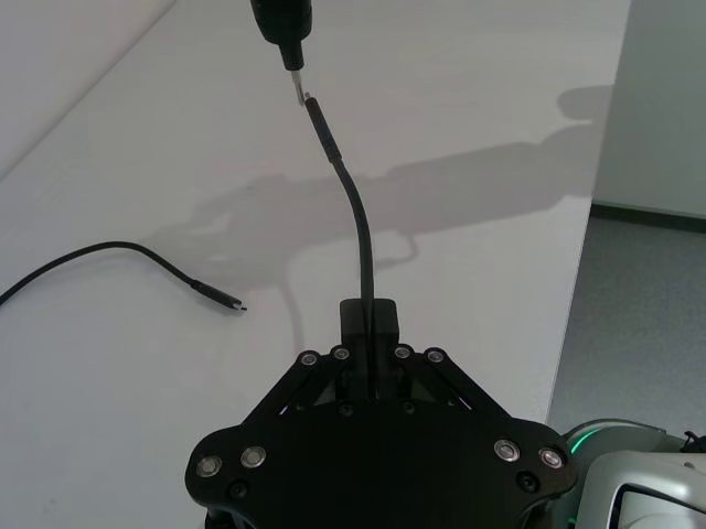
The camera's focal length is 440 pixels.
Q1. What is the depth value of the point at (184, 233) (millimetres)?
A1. 315

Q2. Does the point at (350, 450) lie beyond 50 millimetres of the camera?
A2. Yes

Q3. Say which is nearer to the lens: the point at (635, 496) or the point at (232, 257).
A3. point at (232, 257)

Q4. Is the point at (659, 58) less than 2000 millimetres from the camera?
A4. Yes

